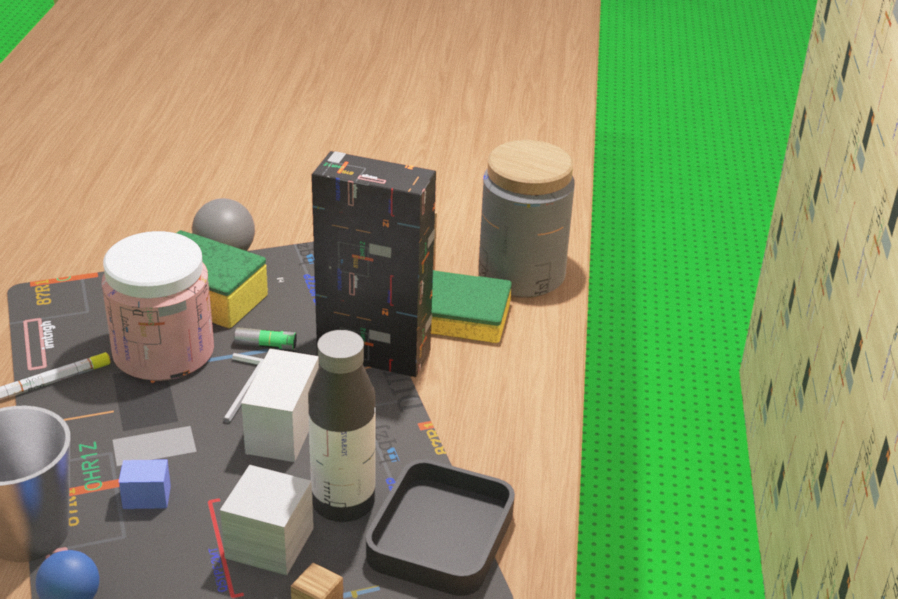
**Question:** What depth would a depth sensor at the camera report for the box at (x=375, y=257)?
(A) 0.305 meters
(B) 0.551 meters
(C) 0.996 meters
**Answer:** (C) 0.996 meters

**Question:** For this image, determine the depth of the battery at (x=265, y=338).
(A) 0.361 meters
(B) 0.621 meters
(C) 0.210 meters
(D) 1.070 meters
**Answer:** (D) 1.070 meters

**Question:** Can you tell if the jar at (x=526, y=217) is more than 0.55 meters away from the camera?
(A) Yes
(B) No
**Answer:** (A) Yes

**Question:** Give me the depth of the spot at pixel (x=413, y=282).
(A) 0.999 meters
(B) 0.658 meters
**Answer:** (A) 0.999 meters

